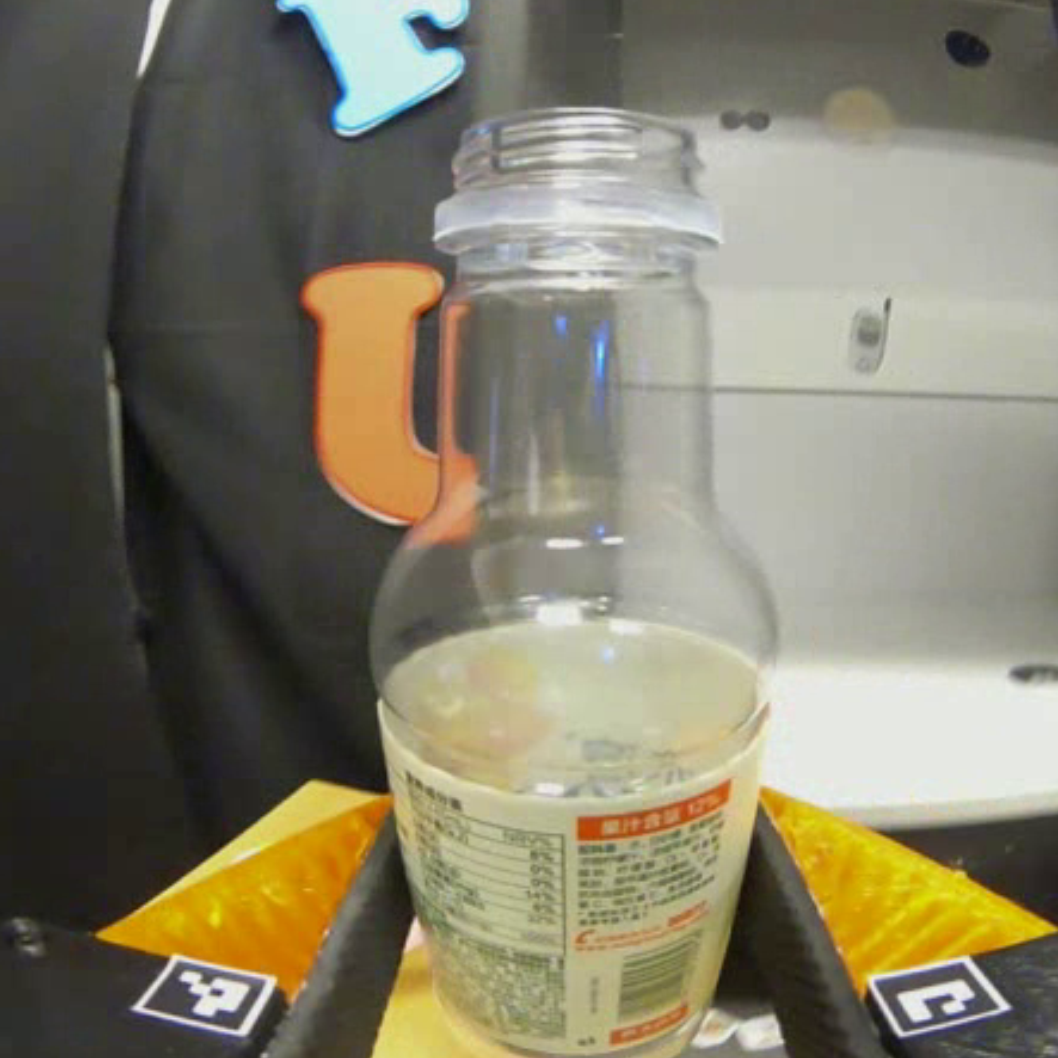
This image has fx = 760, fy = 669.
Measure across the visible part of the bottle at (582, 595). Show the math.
Physical span ≈ 5.6 cm
Opposite edges: (378, 595), (770, 595)
Span in the image = 770 − 378 = 392 px
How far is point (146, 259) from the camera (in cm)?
75.8
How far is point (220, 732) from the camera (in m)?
0.804
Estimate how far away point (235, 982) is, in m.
0.066
